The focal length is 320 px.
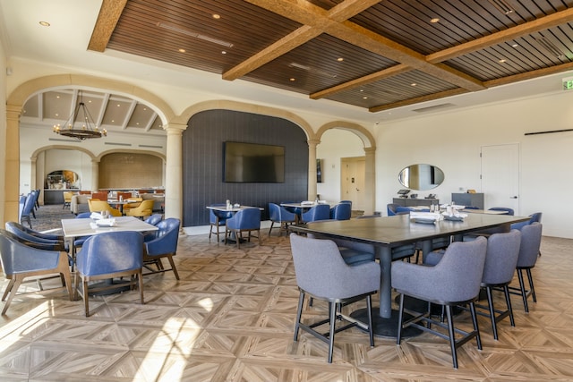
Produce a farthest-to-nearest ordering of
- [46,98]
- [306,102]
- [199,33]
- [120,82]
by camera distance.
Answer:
[46,98] > [306,102] > [120,82] > [199,33]

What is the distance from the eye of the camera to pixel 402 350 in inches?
98.9

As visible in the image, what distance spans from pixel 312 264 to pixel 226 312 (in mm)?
1338

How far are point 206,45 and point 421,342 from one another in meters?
5.20

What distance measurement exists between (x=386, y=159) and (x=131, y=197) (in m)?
9.66

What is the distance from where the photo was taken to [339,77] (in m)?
7.00

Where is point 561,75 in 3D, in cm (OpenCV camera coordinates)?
(564, -237, 651)

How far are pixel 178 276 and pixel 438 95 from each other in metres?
7.62

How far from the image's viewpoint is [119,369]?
87.6 inches

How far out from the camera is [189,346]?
2551mm

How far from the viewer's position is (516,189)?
332 inches

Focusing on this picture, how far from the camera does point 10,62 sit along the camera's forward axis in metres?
5.56

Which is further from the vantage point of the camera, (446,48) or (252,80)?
(252,80)

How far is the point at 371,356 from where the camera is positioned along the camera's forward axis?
2.42 meters

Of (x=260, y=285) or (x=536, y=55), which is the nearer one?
(x=260, y=285)

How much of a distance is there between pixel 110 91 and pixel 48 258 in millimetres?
4421

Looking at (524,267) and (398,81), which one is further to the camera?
(398,81)

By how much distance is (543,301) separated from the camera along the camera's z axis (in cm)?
355

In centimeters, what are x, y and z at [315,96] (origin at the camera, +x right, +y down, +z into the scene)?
(76, -247, 826)

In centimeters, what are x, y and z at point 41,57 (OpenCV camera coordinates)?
(-434, -236, 562)

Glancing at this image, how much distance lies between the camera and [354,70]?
654cm

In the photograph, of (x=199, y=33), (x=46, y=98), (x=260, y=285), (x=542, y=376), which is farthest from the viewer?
(x=46, y=98)

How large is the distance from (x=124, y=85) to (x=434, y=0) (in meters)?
5.90
